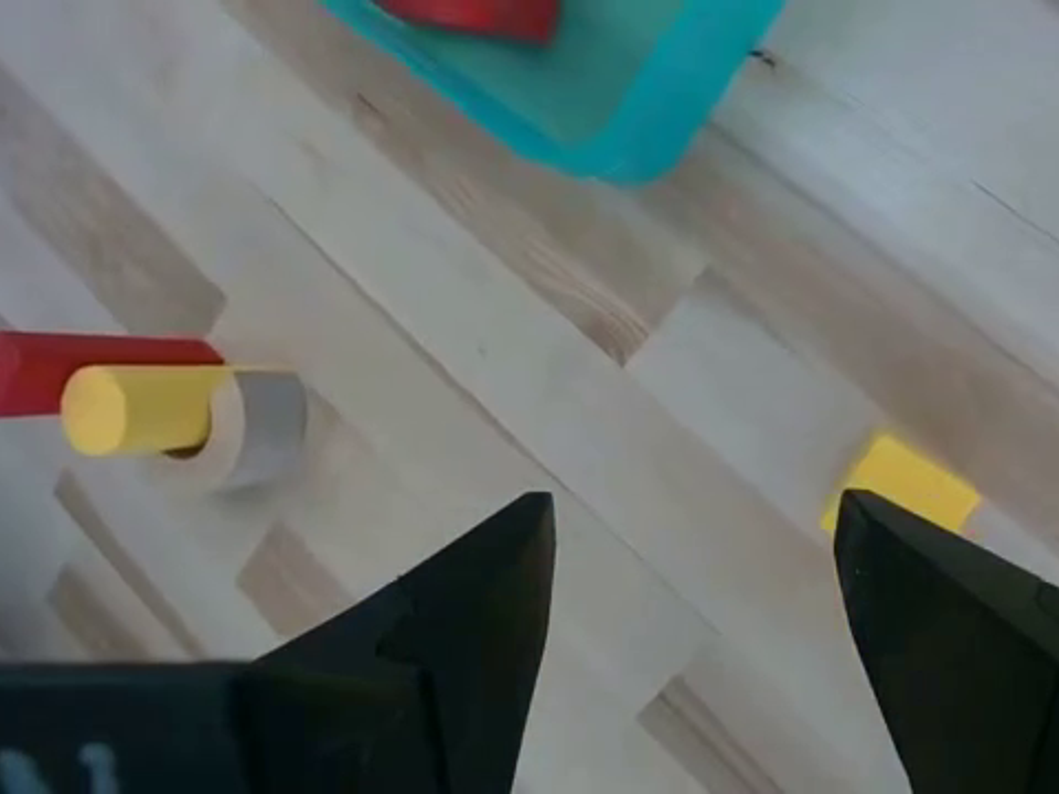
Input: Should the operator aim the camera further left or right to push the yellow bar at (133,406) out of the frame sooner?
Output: right
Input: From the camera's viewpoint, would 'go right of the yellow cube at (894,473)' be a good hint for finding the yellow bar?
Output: no
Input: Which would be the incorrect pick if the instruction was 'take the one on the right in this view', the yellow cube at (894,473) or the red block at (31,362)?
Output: the red block
